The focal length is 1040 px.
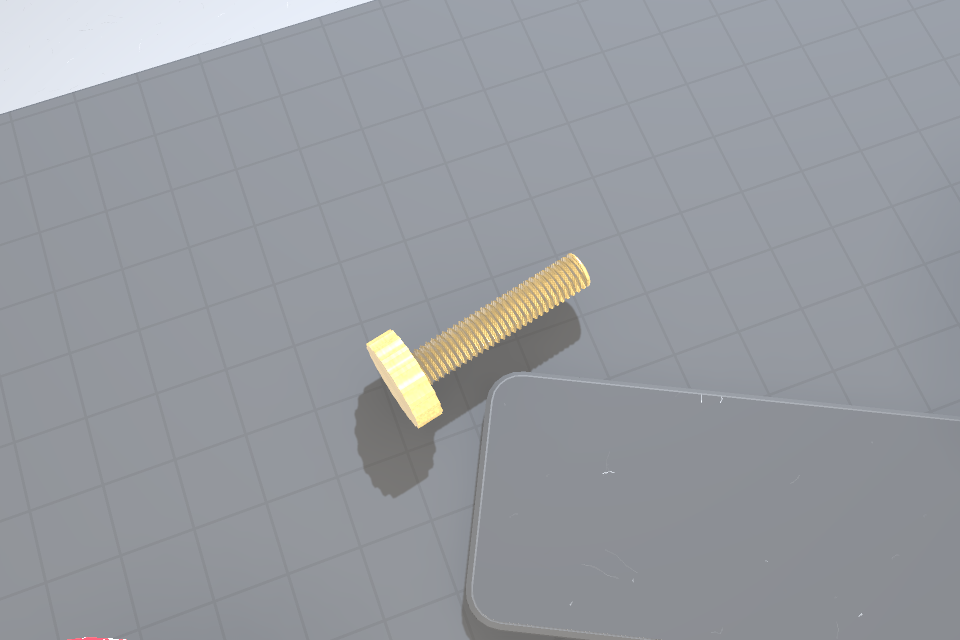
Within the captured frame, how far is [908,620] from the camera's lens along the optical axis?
0.29 meters

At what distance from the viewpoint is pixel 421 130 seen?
348mm

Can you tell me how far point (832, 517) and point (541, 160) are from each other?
143mm

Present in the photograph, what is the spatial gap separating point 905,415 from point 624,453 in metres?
0.08

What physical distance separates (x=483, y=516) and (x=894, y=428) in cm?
12.3

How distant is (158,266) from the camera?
33.1 centimetres

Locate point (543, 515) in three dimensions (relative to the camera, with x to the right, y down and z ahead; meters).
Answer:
(0.018, 0.055, 0.296)

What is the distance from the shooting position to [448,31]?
36.1cm

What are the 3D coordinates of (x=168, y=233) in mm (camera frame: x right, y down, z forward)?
(-100, -28, 334)

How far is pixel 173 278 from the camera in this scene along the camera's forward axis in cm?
32.9

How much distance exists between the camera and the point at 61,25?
126.3cm

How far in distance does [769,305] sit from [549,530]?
0.331ft

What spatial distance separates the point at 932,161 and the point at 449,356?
0.17 meters

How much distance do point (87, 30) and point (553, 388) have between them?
1136 millimetres

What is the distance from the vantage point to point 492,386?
1.018 feet

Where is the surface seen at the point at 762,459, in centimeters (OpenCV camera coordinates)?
(8.2, 4.0, 30.1)

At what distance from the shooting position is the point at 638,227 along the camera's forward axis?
0.34 metres

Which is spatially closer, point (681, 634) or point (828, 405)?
point (681, 634)

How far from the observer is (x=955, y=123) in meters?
0.35
